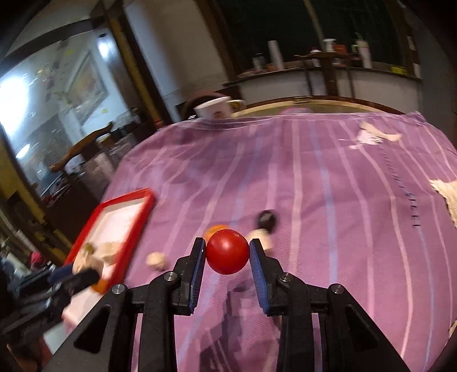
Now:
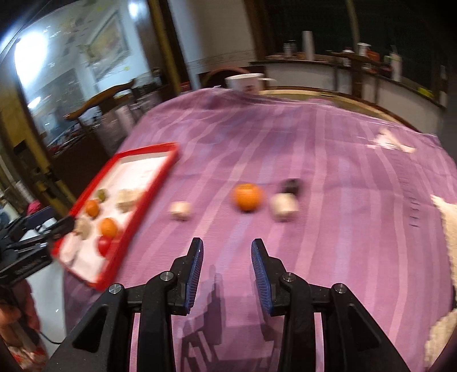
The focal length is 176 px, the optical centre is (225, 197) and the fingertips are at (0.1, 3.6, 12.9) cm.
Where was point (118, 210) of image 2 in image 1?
[104, 264]
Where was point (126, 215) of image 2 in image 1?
[110, 269]
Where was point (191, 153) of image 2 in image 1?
[166, 196]
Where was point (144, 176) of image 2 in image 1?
[125, 226]
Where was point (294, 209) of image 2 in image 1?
[269, 247]
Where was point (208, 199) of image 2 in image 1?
[183, 246]
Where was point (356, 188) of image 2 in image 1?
[341, 203]
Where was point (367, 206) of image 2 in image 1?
[357, 221]
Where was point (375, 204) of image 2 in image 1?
[366, 216]
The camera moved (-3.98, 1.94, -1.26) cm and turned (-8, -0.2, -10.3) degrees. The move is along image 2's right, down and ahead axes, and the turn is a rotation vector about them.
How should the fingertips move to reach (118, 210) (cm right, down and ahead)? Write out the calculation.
Same point in image 1: (104, 264)
Lens distortion: too large to triangulate
Estimated depth ~ 26.9 cm
Right of the camera ~ -18.9 cm
Down from the camera ~ 2.3 cm
Offset = (right, down, depth) - fingertips = (-18.9, 2.3, 26.9) - (0.1, 3.6, 12.9) = (-19.0, -1.3, 14.0) cm
Between the fingers? no
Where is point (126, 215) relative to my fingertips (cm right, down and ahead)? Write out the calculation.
Same point in image 1: (110, 269)
Lens distortion: too large to triangulate
Estimated depth ~ 25.7 cm
Right of the camera ~ -16.4 cm
Down from the camera ~ 2.9 cm
Offset = (right, down, depth) - fingertips = (-16.4, 2.9, 25.7) - (0.1, 3.6, 12.9) = (-16.5, -0.7, 12.8) cm
Between the fingers? no
